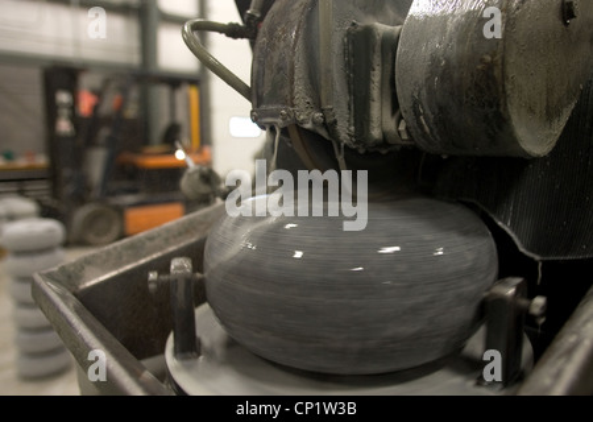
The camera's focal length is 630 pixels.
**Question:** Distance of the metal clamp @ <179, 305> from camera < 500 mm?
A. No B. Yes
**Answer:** A

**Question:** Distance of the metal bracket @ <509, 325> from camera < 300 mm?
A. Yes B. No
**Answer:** B

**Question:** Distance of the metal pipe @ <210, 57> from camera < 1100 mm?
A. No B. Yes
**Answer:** B

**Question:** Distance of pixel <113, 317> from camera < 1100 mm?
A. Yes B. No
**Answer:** A

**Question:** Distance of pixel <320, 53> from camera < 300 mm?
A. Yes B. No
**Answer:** B

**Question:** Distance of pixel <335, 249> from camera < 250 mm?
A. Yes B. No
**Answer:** B

